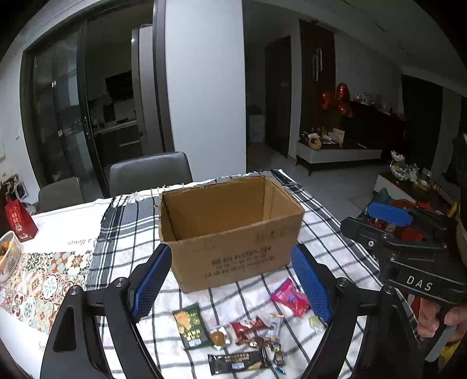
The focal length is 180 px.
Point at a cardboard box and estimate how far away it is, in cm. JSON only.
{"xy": [227, 232], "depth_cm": 24.8}
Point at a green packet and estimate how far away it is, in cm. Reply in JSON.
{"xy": [190, 324], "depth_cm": 24.7}
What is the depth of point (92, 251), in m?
0.388
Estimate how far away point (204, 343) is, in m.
0.217
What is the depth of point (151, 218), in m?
0.516
